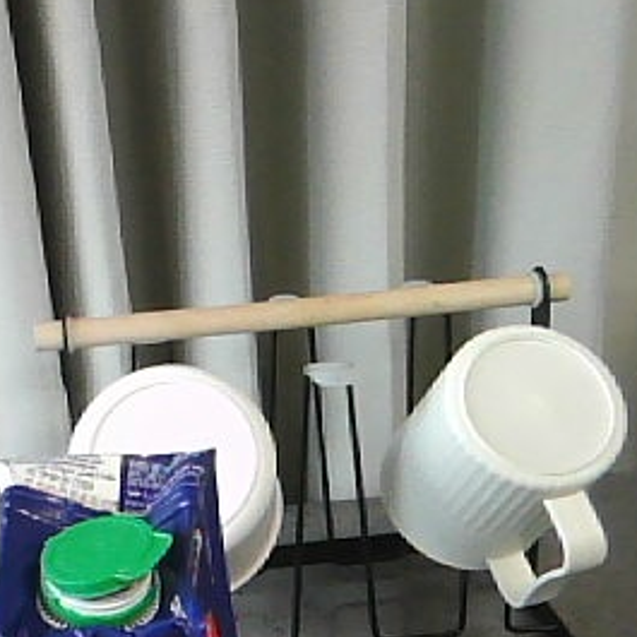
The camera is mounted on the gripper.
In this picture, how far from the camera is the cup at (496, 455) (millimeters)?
464
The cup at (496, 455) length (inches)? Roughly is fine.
4
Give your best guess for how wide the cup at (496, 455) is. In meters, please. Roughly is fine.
0.08
